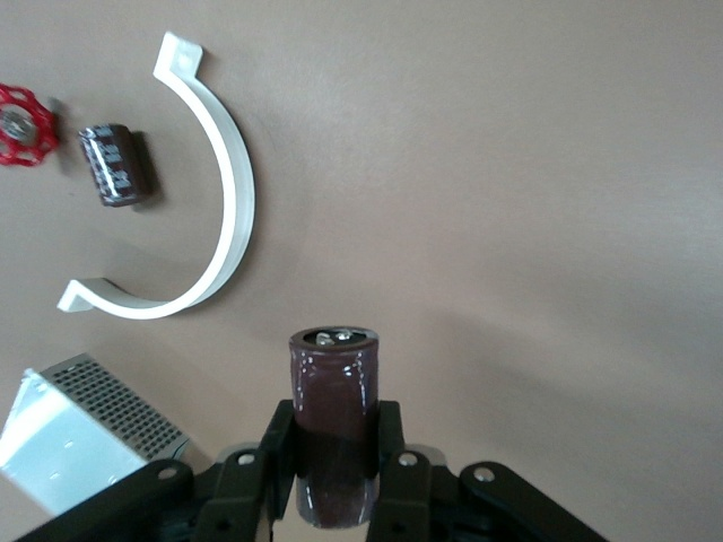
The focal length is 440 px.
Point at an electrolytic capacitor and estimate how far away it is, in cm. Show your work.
Location: (336, 384)
Endpoints: (298, 427), (376, 427)
Span in the image = 376 - 298 = 78 px
Actual span ≈ 2.5 cm
Distance = focal length × actual span / span in the image = 440 × 2.5 / 78 = 14.1 cm
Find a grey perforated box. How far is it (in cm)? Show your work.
Location: (79, 429)
Endpoints: (31, 498), (125, 386)
Span in the image = √((125 - 31)² + (498 - 386)²) = 146 px
Actual span ≈ 10.6 cm
Distance = focal length × actual span / span in the image = 440 × 10.6 / 146 = 31.9 cm
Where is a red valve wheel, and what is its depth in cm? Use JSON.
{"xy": [26, 125], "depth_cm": 27.8}
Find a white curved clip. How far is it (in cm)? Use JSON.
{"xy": [232, 203], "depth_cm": 25.2}
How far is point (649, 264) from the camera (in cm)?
22.5
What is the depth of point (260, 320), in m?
0.288
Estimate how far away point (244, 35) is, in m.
0.255
